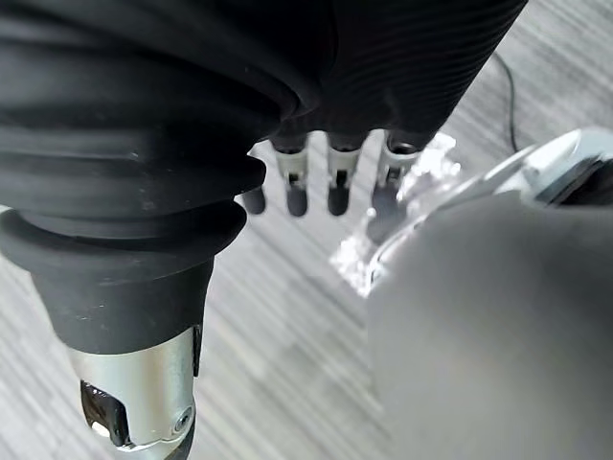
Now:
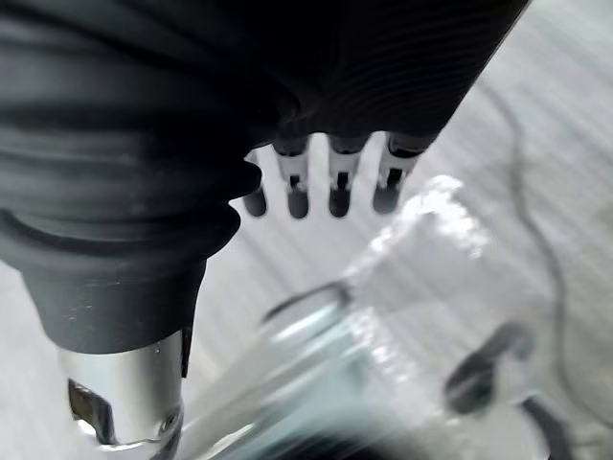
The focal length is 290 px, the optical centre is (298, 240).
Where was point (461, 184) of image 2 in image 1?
[454, 143]
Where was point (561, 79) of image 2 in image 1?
[553, 13]
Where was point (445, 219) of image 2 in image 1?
[440, 181]
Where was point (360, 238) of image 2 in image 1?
[356, 210]
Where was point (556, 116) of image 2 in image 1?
[549, 55]
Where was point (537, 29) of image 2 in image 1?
out of view
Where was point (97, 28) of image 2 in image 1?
on the gripper
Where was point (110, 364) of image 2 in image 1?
on the gripper
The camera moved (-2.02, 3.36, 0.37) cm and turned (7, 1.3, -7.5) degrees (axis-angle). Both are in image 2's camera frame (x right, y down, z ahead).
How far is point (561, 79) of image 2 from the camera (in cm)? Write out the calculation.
In image 1: (553, 13)
Lens distortion: too large to triangulate
Depth ≈ 56.3 cm
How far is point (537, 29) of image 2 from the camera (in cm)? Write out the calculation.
In image 1: out of view, so can't triangulate
Depth ≈ 57.7 cm
